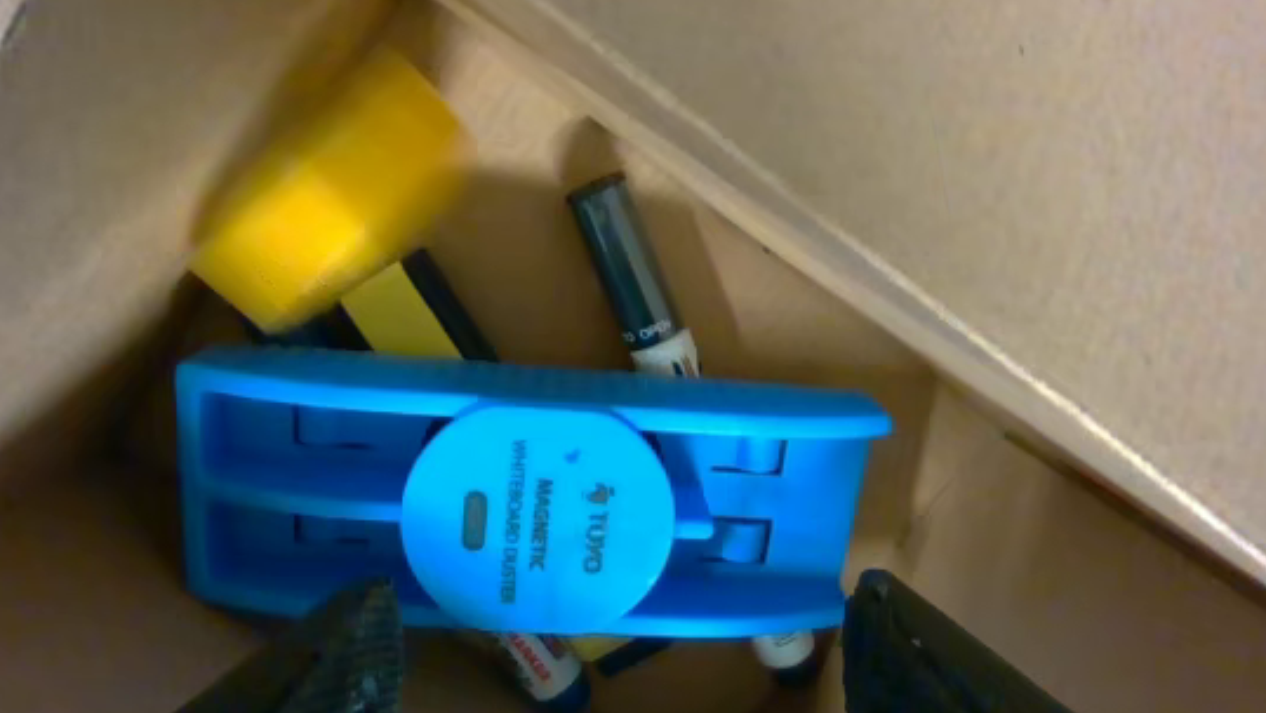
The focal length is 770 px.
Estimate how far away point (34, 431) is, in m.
0.138
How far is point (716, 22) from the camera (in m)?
0.081
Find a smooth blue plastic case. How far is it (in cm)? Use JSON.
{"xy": [568, 502], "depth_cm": 14.9}
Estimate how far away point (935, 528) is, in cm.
20.1
